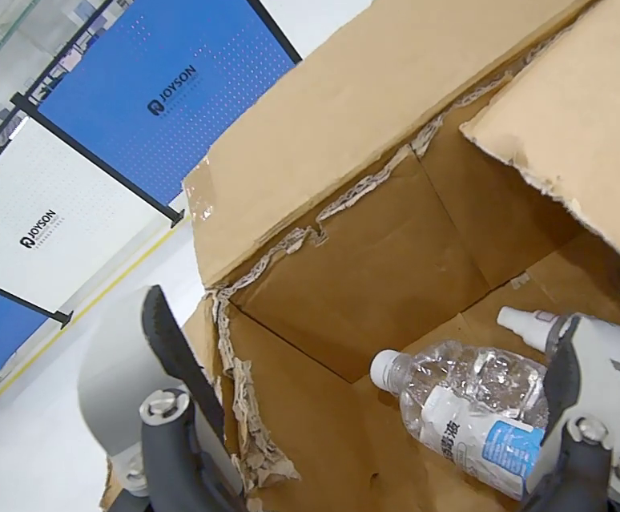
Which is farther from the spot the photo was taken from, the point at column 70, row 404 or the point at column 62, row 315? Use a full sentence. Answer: Out of the point at column 70, row 404 and the point at column 62, row 315, the one further from the camera is the point at column 62, row 315.
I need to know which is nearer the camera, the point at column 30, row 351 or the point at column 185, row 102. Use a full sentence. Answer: The point at column 30, row 351 and the point at column 185, row 102 differ in depth, and the closer of them is the point at column 185, row 102.
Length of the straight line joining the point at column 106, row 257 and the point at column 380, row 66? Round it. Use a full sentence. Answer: The vector from the point at column 106, row 257 to the point at column 380, row 66 has a length of 3.3 meters.
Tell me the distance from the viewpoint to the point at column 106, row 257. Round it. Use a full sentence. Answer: Measured from the camera, the point at column 106, row 257 is 3.2 meters away.
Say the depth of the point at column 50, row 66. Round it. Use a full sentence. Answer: The estimated depth of the point at column 50, row 66 from the camera is 2.4 meters.
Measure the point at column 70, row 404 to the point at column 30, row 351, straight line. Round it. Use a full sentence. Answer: The distance of the point at column 70, row 404 from the point at column 30, row 351 is about 1.5 meters.
